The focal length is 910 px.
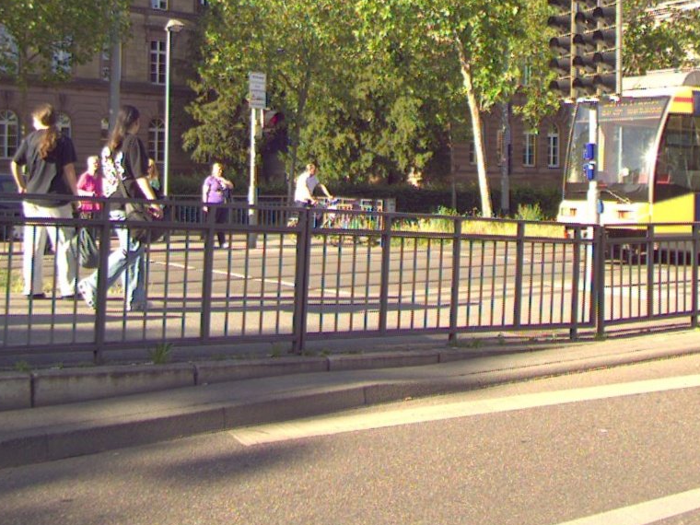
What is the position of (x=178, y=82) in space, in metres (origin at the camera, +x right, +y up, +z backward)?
(-10.93, 10.96, -56.14)

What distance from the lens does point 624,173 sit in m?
14.9

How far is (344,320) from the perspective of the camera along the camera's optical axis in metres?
7.56

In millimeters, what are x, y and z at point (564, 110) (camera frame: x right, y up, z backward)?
(3810, 2628, -16254)

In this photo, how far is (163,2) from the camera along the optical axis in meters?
55.3

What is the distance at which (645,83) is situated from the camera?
15.1 m

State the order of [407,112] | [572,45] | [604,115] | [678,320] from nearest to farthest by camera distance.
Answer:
[678,320], [572,45], [604,115], [407,112]

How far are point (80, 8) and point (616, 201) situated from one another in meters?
16.3

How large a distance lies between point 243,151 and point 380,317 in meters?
44.9

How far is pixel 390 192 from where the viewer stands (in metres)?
36.3

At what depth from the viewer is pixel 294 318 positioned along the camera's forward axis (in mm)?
7417

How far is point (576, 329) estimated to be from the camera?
7.95 meters

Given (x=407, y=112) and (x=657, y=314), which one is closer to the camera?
(x=657, y=314)

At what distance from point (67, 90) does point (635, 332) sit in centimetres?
4886

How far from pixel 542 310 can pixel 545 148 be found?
777 cm

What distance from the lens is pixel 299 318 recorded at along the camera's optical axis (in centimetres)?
745

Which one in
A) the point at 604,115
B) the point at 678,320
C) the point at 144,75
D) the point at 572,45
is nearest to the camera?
the point at 678,320

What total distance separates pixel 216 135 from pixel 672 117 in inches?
1413

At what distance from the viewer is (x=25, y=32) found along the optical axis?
25.6 meters

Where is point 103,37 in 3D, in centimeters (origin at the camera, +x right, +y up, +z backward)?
(-715, 625, -2547)

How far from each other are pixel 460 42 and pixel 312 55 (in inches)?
352

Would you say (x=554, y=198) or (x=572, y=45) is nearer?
(x=572, y=45)

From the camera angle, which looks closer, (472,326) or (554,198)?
(472,326)
